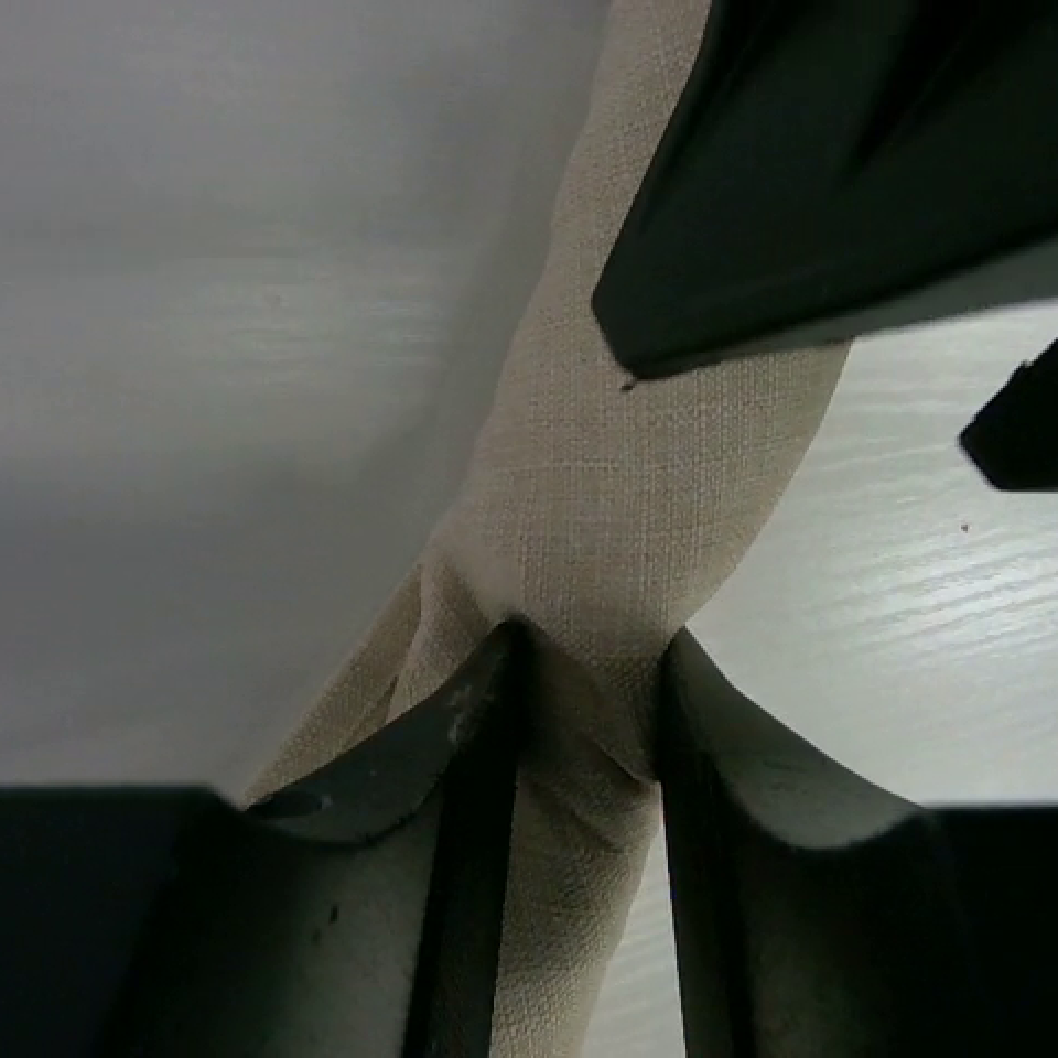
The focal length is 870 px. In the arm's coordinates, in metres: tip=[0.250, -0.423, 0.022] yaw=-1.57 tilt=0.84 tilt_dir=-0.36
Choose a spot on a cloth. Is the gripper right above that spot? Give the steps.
Cloth: at (616, 497)
Going straight down, the gripper lands at: (582, 640)
Offset right in the picture ≈ -0.004 m
Offset up in the picture ≈ 0.026 m
Picture right, in the arm's axes = (cos(yaw), sin(yaw)) = (cos(-1.57), sin(-1.57)) = (0.001, -1.000)
Picture up, in the arm's axes = (-sin(yaw), cos(yaw)) = (1.000, 0.001)
Move = offset right · picture right + offset up · picture up = -0.004 · (0.001, -1.000) + 0.026 · (1.000, 0.001) = (0.026, 0.004) m
Target = tip + move = (0.250, -0.423) + (0.026, 0.004) = (0.276, -0.419) m
Distance to move = √(0.026² + 0.004²) = 0.026 m
Lined up (within 0.02 m)? 0.026 ≥ 0.02, so no
